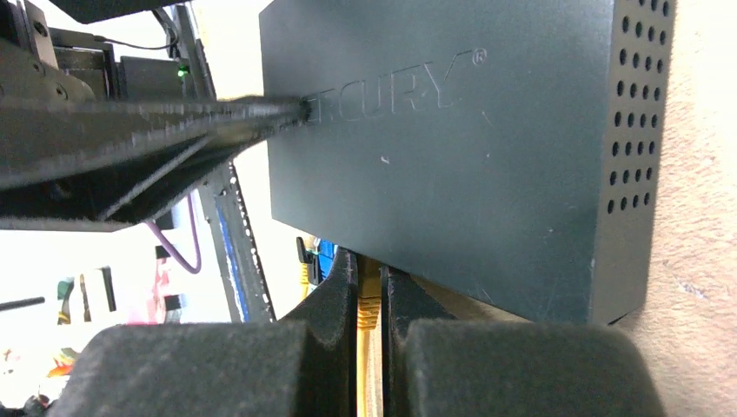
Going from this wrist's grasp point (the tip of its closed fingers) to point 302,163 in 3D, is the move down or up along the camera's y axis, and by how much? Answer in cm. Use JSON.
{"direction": "up", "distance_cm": 4.7}

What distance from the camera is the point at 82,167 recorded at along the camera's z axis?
0.305 feet

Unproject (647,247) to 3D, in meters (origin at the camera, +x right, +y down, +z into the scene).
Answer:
(0.055, 0.007, 0.075)

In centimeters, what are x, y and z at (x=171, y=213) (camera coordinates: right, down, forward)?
(-35.3, -0.1, 64.9)

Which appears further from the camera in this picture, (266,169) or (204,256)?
(204,256)

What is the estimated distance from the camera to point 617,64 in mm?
61

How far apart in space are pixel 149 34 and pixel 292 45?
419mm

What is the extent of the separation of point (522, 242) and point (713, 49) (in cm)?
4.8

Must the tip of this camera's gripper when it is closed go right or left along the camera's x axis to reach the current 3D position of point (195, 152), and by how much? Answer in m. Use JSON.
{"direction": "left", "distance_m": 0.065}

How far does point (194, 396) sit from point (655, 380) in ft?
0.303

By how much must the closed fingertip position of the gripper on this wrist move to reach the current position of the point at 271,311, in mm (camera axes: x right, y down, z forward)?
(-78, 49, 142)

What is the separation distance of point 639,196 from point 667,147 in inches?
0.54

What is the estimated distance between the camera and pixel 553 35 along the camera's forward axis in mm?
65

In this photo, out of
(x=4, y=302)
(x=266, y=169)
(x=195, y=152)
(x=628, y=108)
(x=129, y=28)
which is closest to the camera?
(x=628, y=108)

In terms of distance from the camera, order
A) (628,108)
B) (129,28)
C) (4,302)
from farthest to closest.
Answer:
(4,302) > (129,28) > (628,108)

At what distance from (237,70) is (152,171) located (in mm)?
196

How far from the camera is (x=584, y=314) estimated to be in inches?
2.64

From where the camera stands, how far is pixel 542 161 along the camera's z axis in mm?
70

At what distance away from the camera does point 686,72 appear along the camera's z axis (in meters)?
0.070

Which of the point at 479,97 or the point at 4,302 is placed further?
the point at 4,302

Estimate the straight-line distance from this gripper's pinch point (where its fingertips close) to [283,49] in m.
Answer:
0.102

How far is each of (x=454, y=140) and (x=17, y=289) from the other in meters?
2.792

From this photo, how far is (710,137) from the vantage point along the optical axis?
69 mm

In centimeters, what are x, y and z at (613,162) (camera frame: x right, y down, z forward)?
(4.0, -0.9, 6.3)

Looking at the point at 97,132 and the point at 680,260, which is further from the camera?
the point at 97,132

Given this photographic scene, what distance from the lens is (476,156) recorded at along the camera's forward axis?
8.2 centimetres

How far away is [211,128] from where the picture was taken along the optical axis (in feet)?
0.403
